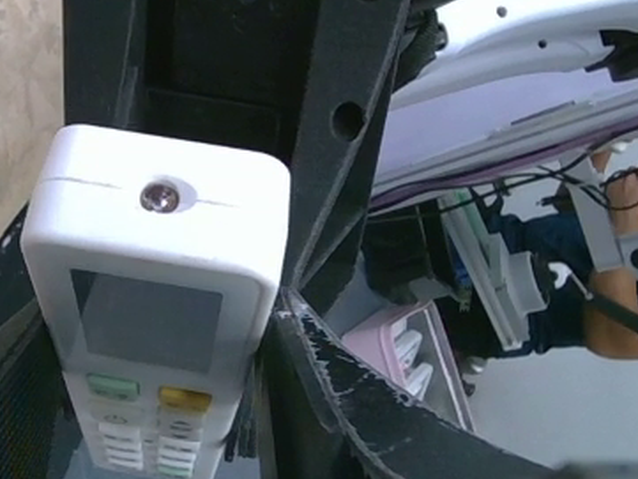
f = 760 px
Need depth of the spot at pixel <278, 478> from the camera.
10.7 cm
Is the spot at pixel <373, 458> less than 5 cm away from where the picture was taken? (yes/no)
no
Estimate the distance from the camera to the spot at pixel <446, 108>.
80.1 cm
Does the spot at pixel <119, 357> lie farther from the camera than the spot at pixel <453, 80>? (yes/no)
no
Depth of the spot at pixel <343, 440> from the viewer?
7.9 cm
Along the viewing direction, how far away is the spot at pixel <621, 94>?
75.8 cm
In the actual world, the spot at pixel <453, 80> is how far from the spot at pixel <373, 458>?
38.1 cm
